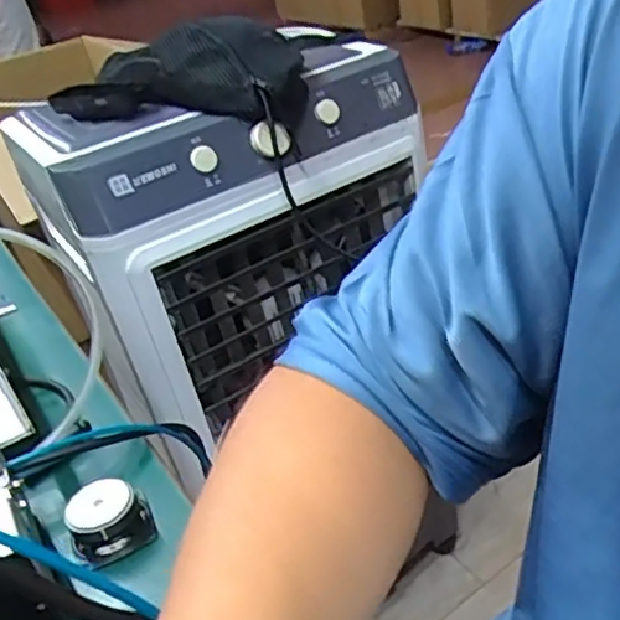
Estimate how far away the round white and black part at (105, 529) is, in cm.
48.0
